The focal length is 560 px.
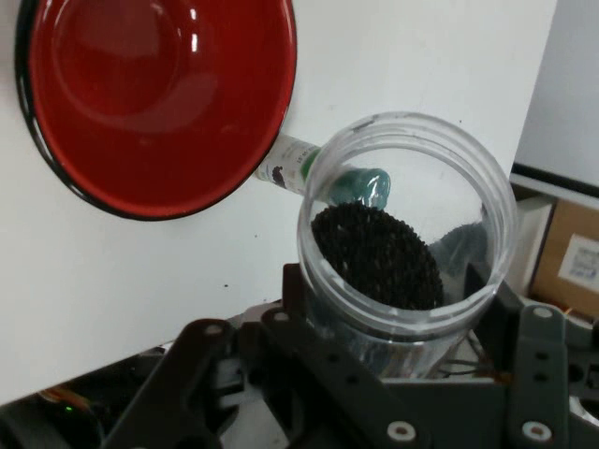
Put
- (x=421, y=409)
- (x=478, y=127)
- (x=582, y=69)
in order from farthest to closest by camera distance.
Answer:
(x=582, y=69) → (x=478, y=127) → (x=421, y=409)

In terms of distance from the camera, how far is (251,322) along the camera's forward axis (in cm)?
15.0

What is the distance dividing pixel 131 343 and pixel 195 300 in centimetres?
5.4

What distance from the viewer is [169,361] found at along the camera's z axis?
124 millimetres

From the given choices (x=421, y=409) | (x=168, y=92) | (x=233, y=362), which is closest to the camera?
(x=421, y=409)

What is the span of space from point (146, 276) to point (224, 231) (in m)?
0.066

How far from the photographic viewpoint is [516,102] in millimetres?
709

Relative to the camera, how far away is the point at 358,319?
161mm

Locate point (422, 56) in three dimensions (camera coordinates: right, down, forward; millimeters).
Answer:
(112, -154, 523)

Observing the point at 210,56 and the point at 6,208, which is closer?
the point at 6,208

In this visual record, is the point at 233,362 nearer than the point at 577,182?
Yes

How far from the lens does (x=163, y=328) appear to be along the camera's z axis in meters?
0.402

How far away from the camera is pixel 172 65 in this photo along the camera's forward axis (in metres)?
0.326

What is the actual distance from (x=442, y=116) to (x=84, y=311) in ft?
1.319

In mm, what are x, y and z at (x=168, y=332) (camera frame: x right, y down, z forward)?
(-95, 78, 406)

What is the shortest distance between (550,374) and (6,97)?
265 millimetres

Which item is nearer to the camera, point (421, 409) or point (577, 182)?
point (421, 409)

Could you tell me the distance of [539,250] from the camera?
1.248 m

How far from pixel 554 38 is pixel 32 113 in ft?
3.076

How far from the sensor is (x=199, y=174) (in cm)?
31.8

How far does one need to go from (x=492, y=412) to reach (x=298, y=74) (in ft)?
1.112

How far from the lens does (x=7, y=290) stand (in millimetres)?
309

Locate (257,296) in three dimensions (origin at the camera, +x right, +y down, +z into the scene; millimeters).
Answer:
(-35, 61, 466)
